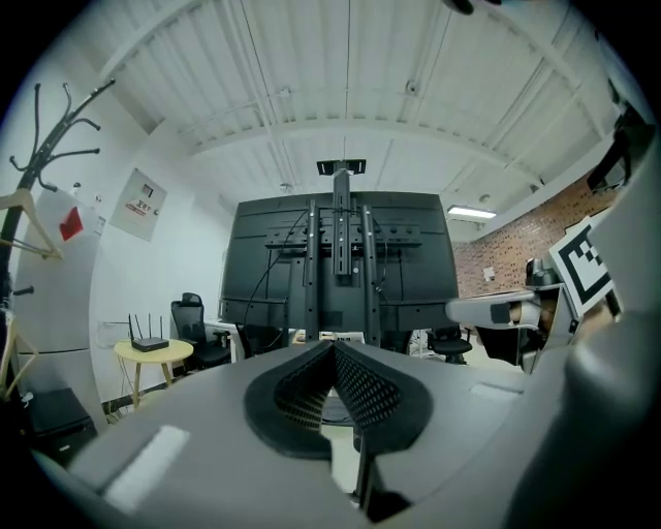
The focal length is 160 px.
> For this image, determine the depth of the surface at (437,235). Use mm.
Around 657 millimetres
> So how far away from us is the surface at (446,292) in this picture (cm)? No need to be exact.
Around 59 centimetres
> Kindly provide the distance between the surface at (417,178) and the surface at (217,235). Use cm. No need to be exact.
Around 333 centimetres
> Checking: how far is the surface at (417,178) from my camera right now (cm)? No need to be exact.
Around 203 centimetres
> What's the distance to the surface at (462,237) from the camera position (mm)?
Around 3172 millimetres
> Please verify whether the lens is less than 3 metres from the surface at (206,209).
Yes
